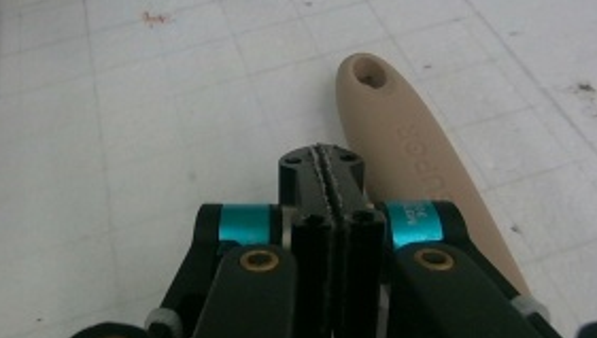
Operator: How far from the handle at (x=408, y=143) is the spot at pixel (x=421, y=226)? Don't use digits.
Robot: Three centimetres.
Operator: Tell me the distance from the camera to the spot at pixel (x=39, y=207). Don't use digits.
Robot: Twelve centimetres.
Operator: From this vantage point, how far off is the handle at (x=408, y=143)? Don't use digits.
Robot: Ten centimetres.
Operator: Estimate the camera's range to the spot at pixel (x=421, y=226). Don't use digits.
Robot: Eight centimetres.
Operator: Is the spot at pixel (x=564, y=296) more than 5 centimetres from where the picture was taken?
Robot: Yes.
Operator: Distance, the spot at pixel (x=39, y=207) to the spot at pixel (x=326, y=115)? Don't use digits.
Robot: Eight centimetres.
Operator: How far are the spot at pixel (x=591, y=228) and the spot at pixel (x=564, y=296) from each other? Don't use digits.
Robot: Two centimetres.
